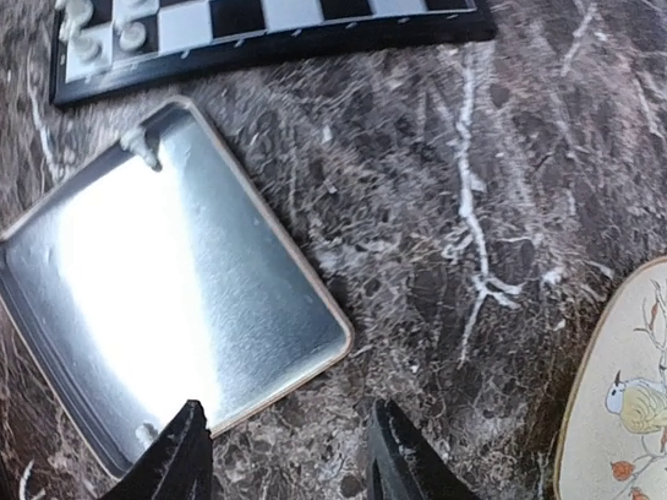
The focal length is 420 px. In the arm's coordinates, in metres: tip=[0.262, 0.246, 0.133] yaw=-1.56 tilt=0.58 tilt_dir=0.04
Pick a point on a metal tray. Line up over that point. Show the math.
Metal tray: at (178, 293)
Where the gripper would land: (294, 336)
Gap right in the image ≈ -0.064 m
Gap up in the image ≈ 0.022 m
Image right, in the arm's axes = (cos(yaw), sin(yaw)) = (cos(-1.56), sin(-1.56)) = (0.011, -1.000)
Image up, in the arm's axes = (-sin(yaw), cos(yaw)) = (1.000, 0.011)
Move = gap right × image right + gap up × image up = -0.064 × (0.011, -1.000) + 0.022 × (1.000, 0.011) = (0.021, 0.064) m
Goal = tip + move = (0.262, 0.246) + (0.021, 0.064) = (0.283, 0.310) m
Length of the move = √(0.021² + 0.064²) = 0.067 m
Lined up before moving (within 0.02 m)? 0.067 ≥ 0.02, so no
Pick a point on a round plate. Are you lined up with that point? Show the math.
Round plate: at (629, 391)
Where the gripper would land: (294, 336)
Gap right in the image ≈ 0.216 m
Gap up in the image ≈ -0.053 m
Image right, in the arm's axes = (cos(yaw), sin(yaw)) = (cos(-1.56), sin(-1.56)) = (0.011, -1.000)
Image up, in the arm's axes = (-sin(yaw), cos(yaw)) = (1.000, 0.011)
Move = gap right × image right + gap up × image up = 0.216 × (0.011, -1.000) + (-0.053) × (1.000, 0.011) = (-0.051, -0.217) m
Goal = tip + move = (0.262, 0.246) + (-0.051, -0.217) = (0.211, 0.029) m
Length of the move = √((-0.051)² + (-0.217)²) = 0.223 m
Lined up (within 0.02 m)? 0.223 ≥ 0.02, so no
